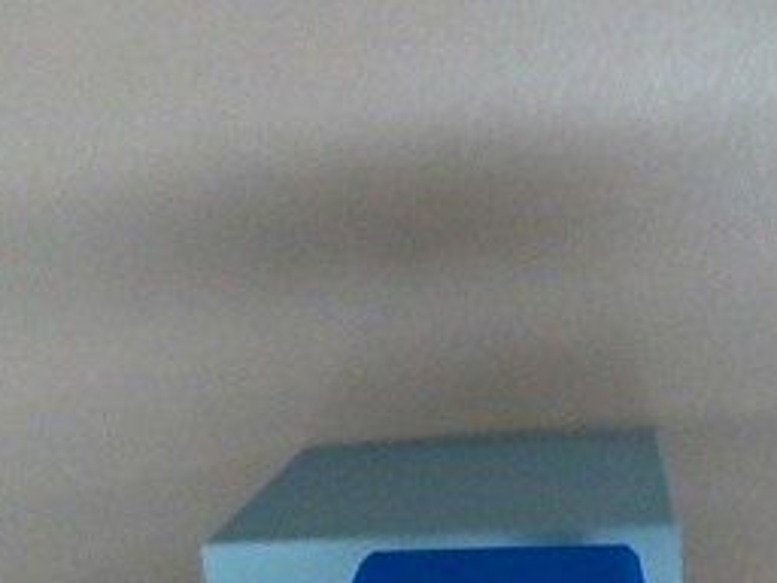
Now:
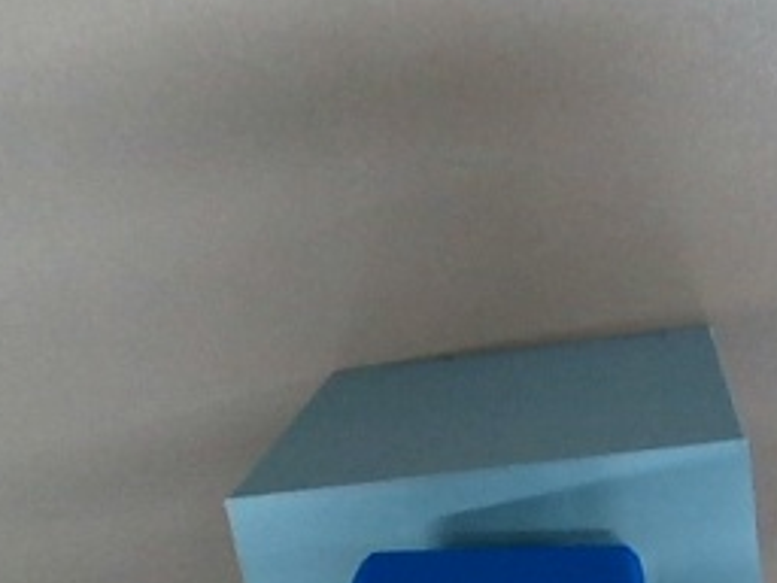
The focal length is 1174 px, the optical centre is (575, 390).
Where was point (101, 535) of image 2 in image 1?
out of view
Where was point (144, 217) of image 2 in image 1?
[144, 292]
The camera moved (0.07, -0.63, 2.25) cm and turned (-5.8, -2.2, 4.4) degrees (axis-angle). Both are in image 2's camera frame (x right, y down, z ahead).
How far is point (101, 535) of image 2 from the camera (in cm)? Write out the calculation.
Match in image 1: out of view, so can't triangulate
Depth by eye ≈ 29.1 cm
